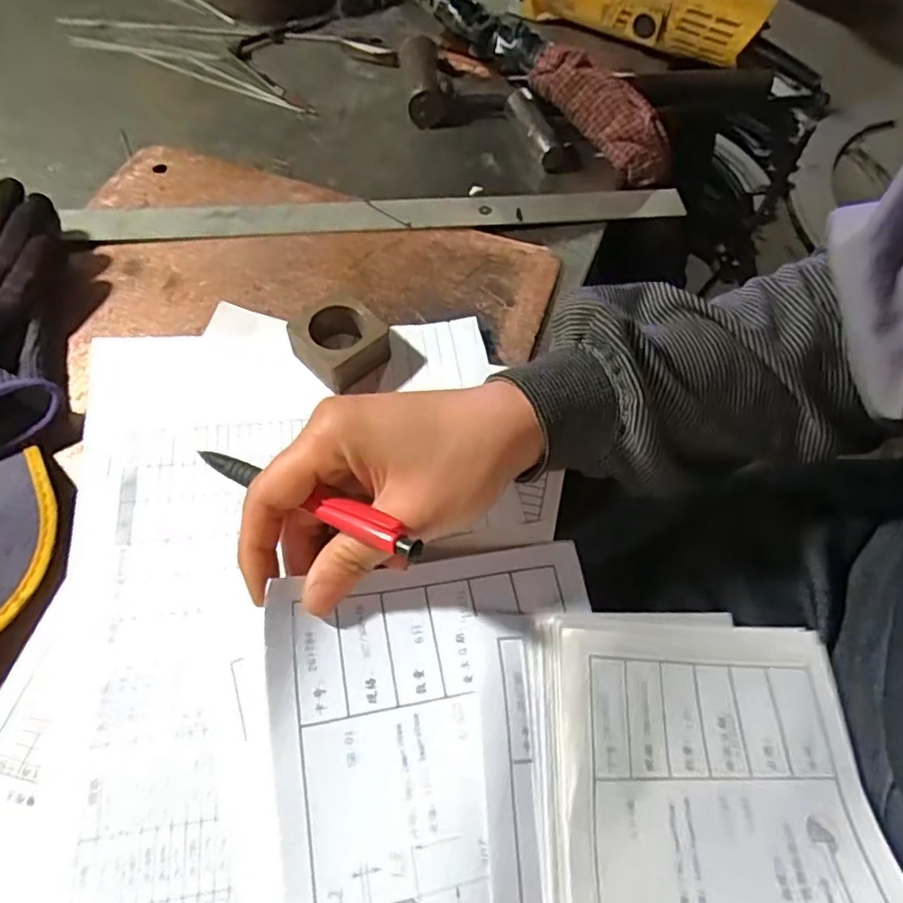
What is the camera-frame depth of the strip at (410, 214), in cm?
41.4
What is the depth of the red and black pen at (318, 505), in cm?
26.0
